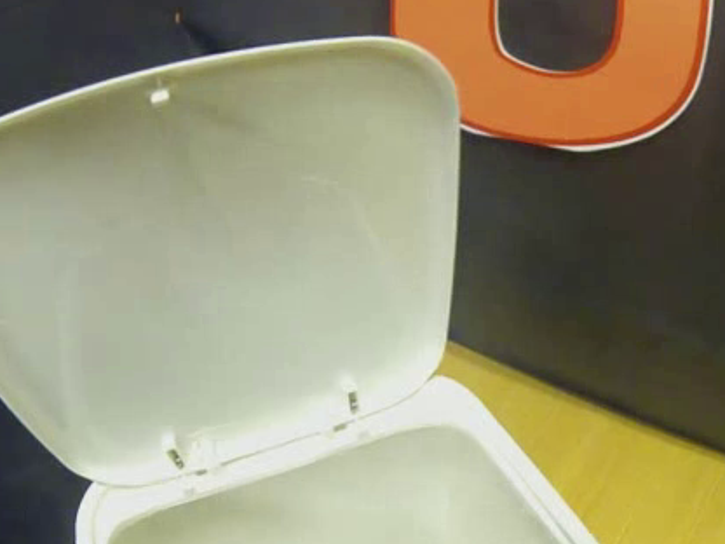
Prompt: What's the 3D distance the point at x=610, y=196 to the point at x=605, y=510? (in cm) A rough figure will do. Tell me briefly.
Response: The distance of the point at x=610, y=196 from the point at x=605, y=510 is about 33 cm.

Prompt: Distance of the point at x=610, y=196 from the lens? (in cm) A rough figure will do. Tell me briefly.
Response: The depth of the point at x=610, y=196 is 42 cm.

Prompt: Does the point at x=121, y=480 appear deeper in the image than the point at x=722, y=56?
Response: Nope

Prompt: Distance from camera to the point at x=18, y=520: does it exceed 39 cm?
Response: Yep

